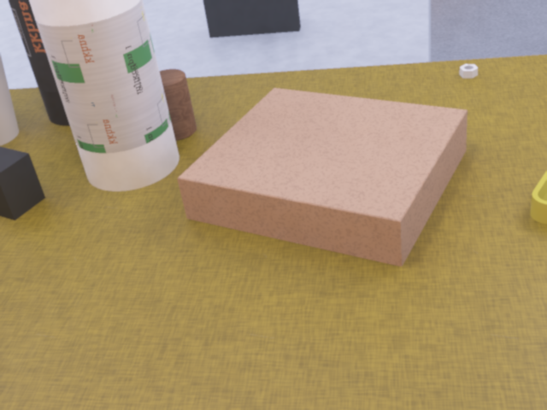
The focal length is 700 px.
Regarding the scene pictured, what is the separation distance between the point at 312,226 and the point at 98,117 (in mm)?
210

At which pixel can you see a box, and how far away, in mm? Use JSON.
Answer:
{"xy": [329, 172], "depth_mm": 535}

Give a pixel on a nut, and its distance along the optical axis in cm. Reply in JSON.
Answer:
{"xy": [468, 71], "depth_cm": 72.3}

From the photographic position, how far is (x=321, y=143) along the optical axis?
0.57m

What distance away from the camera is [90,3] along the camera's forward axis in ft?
1.75

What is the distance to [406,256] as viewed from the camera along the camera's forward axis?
502 mm

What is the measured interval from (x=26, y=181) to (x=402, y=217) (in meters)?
0.34

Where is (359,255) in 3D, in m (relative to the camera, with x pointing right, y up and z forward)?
(0.063, -0.037, 0.510)

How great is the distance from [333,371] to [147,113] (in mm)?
290

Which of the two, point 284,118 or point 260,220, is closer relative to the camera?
point 260,220

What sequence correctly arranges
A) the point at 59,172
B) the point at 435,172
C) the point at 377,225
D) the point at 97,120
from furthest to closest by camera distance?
the point at 59,172 > the point at 97,120 > the point at 435,172 > the point at 377,225

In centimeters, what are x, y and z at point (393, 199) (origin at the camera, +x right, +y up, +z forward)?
(8.5, 0.4, 49.5)

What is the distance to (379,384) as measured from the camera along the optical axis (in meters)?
0.41

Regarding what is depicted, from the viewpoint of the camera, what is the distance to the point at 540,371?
0.41 meters

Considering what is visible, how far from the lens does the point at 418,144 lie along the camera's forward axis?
1.811 feet

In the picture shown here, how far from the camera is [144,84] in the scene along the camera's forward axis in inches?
23.23

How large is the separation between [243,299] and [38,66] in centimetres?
38.1

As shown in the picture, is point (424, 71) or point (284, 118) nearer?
point (284, 118)

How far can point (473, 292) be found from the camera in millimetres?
467
